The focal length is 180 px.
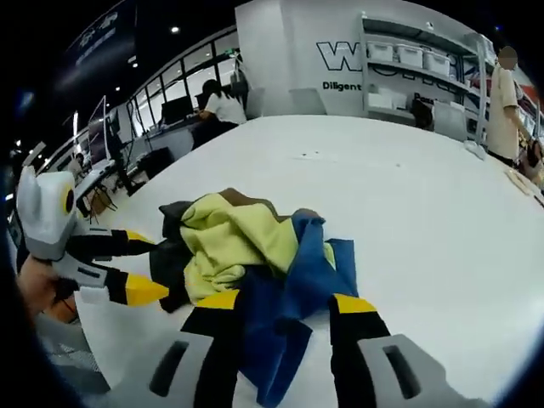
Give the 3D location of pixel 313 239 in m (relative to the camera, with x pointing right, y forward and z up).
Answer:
(0.026, 0.151, -0.022)

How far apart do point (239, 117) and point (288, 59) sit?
106.7 centimetres

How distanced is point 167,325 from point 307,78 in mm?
2715

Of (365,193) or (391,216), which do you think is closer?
(391,216)

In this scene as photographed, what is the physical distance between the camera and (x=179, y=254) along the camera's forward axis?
184 mm

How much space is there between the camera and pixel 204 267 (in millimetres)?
155

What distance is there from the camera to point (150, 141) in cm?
192.9

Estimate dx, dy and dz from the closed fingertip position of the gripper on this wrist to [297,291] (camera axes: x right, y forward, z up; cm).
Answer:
(0.1, 0.1, -0.4)

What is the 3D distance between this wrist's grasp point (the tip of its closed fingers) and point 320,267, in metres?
0.026

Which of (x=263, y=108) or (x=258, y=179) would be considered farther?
(x=263, y=108)

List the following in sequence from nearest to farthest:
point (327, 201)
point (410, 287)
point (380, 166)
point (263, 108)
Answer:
point (410, 287) → point (327, 201) → point (380, 166) → point (263, 108)

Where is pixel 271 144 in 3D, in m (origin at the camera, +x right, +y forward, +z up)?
(-0.033, 0.520, 0.212)

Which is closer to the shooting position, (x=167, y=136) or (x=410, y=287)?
(x=410, y=287)

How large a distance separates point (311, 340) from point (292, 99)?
6.224 feet

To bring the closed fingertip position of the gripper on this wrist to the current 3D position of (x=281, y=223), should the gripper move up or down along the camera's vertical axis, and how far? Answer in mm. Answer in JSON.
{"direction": "up", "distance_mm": 45}

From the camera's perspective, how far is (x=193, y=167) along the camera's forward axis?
0.477 metres

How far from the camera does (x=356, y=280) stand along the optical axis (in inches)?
6.58

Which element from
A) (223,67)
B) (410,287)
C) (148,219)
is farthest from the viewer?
(223,67)

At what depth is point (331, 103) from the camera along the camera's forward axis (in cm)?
207.4

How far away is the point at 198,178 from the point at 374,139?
1.752 ft

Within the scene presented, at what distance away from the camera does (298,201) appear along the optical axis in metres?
0.280

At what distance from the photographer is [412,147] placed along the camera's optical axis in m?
0.436

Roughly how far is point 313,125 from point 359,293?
0.683 meters

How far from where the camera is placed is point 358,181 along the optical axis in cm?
30.8

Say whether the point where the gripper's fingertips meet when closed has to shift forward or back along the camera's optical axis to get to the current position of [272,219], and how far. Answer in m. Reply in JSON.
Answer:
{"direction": "forward", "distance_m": 0.046}

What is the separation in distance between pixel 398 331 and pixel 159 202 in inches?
18.99

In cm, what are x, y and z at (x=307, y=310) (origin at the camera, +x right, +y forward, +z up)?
(2.0, 12.8, -7.8)
